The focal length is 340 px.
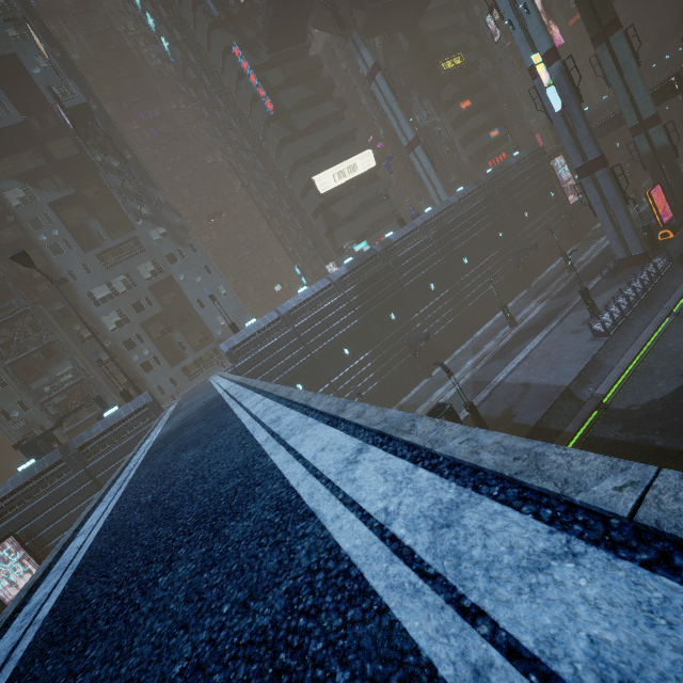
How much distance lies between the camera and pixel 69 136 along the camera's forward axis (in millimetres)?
36656

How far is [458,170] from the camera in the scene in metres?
53.2

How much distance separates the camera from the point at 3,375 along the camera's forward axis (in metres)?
33.2

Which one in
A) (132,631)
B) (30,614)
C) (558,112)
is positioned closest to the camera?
(132,631)

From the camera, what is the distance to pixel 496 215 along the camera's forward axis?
40.3 meters

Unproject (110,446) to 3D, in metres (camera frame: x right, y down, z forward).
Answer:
(-17.04, 7.75, 25.19)

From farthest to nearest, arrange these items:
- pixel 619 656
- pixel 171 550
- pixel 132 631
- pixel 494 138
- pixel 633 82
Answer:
1. pixel 494 138
2. pixel 633 82
3. pixel 171 550
4. pixel 132 631
5. pixel 619 656

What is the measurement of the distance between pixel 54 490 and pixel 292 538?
95.7 feet

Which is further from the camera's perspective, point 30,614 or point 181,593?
point 30,614

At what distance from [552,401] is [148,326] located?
40.3m

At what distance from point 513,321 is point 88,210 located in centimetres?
4716

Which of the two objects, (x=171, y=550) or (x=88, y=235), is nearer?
(x=171, y=550)

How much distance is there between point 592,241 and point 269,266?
5425 centimetres

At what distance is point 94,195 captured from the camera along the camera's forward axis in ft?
135

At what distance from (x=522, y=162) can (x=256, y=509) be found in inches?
2091

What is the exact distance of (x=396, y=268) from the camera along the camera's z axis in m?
34.6

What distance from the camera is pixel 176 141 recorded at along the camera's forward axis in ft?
210

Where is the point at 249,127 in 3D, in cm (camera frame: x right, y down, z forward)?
(-1266, -2935, 4684)

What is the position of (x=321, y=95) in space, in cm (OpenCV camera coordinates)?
(-270, -3365, 4672)

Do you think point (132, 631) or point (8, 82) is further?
point (8, 82)

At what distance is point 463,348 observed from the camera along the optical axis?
119ft

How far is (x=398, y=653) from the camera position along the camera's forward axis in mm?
1318

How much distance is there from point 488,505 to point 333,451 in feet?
5.56
